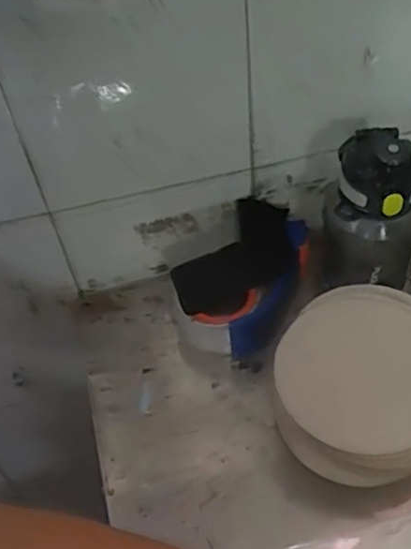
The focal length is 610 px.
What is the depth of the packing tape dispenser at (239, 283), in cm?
62.7
